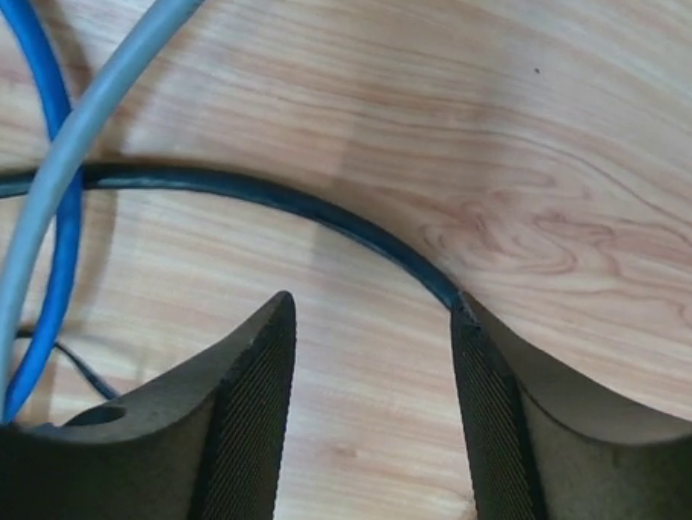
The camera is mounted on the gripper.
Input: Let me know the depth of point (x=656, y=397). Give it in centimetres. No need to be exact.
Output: 20 cm.
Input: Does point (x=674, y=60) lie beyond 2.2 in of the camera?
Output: Yes.
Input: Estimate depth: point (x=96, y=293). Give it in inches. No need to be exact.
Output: 7 in.
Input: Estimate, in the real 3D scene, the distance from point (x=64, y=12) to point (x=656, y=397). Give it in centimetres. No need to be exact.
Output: 21 cm.
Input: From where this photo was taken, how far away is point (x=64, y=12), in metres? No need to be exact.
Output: 0.13 m.
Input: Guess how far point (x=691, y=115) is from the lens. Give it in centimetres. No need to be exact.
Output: 14 cm.
